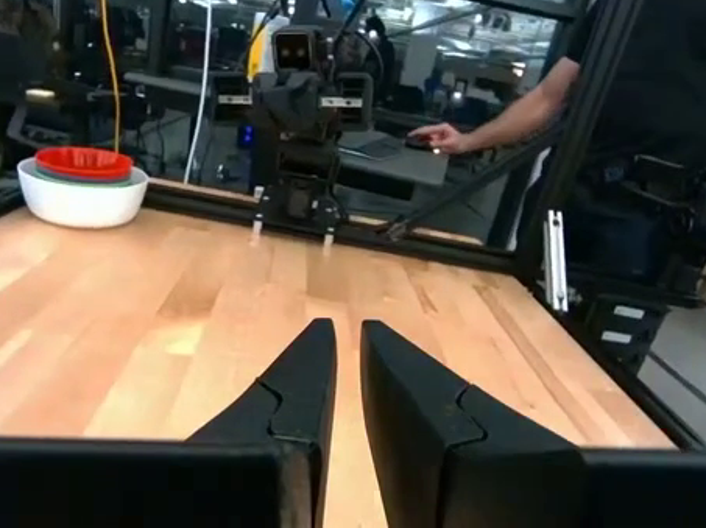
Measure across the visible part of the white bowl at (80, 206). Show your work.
Real size ≈ 14.2 cm
Edges: (22, 191), (141, 200)
Size in the image = √((141 − 22)² + (200 − 191)²) = 119 px
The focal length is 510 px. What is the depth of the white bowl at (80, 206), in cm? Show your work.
Distance from the camera = focal length × real size ÷ size in the image = 510 × 14.2 ÷ 119 = 60.9 cm
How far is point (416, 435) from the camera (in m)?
0.068
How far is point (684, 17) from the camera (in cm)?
83.4
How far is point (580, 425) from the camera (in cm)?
43.4
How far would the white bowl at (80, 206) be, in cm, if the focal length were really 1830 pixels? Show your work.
Distance from the camera = focal length × real size ÷ size in the image = 1830 × 14.2 ÷ 119 = 218.4 cm
